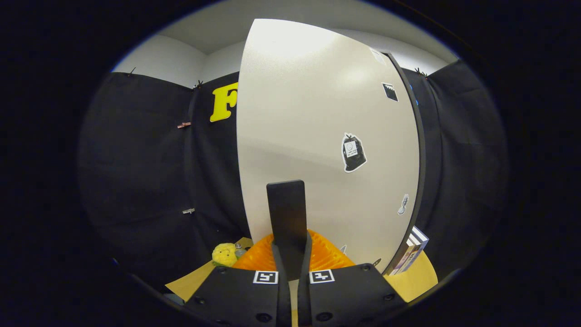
Question: depth from camera for the fuzzy yellow toy near (224, 254)
Answer in mm.
Answer: 529 mm

Question: What is the distance between the camera and point (218, 204) in mm?
Answer: 869 mm

Question: Tell me the distance from the camera to point (218, 218). Answer in mm.
Answer: 869 mm

Question: What depth does the camera see point (180, 155) at in mm?
Answer: 808 mm

Question: Camera distance of point (219, 131) in mm?
Answer: 822 mm

Question: Can you tell how far point (211, 123) is from the camera in mm?
Answer: 830 mm

